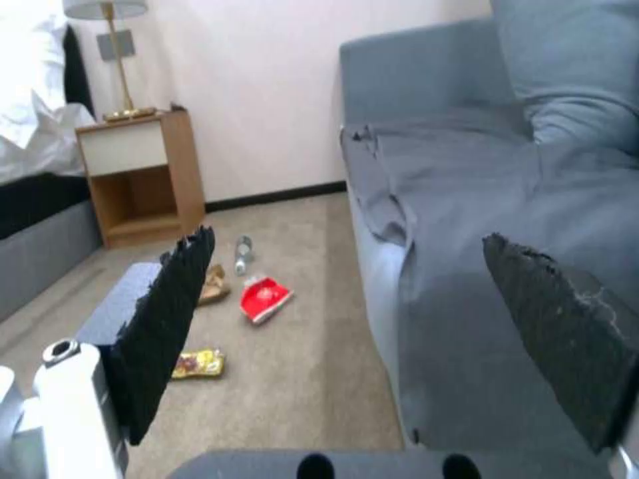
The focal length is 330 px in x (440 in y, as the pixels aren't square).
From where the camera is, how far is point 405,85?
5.018 ft

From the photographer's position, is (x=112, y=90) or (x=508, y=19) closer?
(x=508, y=19)

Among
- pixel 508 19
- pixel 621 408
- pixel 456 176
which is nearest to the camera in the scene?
pixel 621 408

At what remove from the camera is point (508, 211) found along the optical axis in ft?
1.189

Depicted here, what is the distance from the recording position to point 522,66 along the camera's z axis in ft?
2.319

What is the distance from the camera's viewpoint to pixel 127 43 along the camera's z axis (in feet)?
5.475

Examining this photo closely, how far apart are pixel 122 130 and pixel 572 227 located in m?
1.623

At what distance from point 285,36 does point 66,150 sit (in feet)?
3.498

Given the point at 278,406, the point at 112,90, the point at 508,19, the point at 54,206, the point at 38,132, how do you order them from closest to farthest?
the point at 278,406 → the point at 508,19 → the point at 38,132 → the point at 54,206 → the point at 112,90

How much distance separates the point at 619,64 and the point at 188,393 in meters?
0.974

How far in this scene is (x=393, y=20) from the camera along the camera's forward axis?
160.6 cm

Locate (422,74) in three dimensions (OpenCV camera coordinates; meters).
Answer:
(0.479, -0.588, 1.517)

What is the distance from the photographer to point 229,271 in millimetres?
1196

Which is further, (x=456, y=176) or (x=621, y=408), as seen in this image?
(x=456, y=176)

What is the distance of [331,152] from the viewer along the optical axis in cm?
177.9

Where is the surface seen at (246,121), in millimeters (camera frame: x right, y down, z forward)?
(-398, -485, 1749)

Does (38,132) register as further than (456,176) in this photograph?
Yes

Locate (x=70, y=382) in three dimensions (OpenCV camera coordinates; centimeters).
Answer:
(-5.0, 2.1, 6.4)

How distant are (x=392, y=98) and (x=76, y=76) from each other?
1607mm

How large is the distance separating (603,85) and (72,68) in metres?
2.115

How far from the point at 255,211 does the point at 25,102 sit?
0.965 meters

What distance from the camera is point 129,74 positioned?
170.9 cm

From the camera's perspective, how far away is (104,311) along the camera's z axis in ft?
0.270
